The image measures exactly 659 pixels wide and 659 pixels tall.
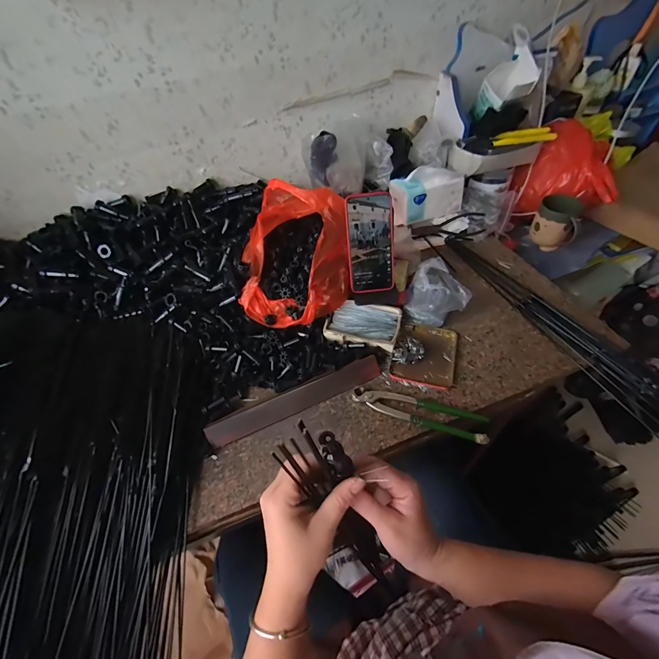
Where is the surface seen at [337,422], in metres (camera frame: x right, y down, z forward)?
(0.013, 0.143, 0.504)

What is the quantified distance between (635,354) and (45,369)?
5.204 feet

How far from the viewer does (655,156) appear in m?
0.875

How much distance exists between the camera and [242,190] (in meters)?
0.763

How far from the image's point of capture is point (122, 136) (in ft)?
2.107

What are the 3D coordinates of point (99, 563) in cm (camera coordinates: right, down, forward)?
(-26.8, 27.3, 38.1)

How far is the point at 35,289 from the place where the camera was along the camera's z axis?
0.619 meters

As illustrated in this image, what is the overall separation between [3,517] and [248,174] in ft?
2.386

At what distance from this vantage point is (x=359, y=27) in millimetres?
648

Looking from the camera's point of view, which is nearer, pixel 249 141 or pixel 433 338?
pixel 433 338

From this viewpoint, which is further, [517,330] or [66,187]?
[66,187]

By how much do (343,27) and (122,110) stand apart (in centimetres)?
45.4

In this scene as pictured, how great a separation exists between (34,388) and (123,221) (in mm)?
388

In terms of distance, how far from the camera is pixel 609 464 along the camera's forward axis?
3.645 ft

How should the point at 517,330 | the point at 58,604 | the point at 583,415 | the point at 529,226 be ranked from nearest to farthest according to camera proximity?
the point at 58,604
the point at 517,330
the point at 529,226
the point at 583,415

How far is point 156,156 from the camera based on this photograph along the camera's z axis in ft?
2.261

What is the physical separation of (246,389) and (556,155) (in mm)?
836

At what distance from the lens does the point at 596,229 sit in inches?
31.21

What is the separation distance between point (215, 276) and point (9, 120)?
17.04 inches

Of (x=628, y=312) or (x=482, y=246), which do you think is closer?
(x=482, y=246)

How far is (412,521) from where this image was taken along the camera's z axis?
30.5cm

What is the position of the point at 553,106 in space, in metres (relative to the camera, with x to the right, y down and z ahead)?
(0.530, -0.528, 0.772)

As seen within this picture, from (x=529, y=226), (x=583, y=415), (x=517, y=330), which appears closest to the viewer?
(x=517, y=330)
